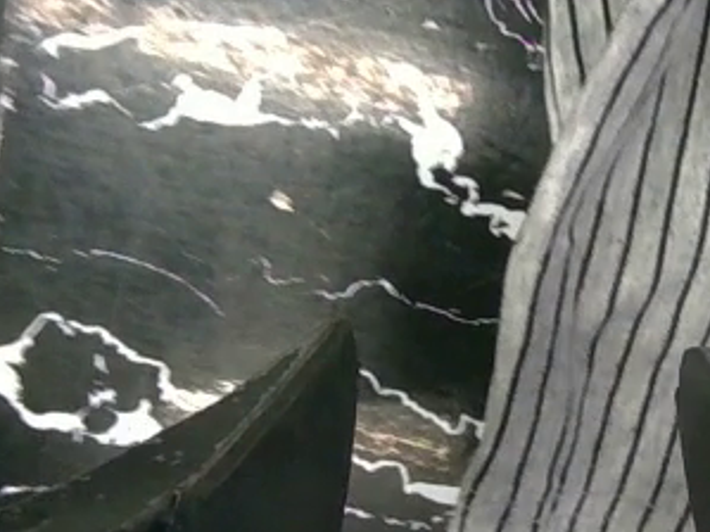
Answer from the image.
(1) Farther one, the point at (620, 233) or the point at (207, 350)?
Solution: point at (207, 350)
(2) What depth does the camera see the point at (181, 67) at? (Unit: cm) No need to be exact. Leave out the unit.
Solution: 17
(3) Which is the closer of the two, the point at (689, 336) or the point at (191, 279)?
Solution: point at (689, 336)
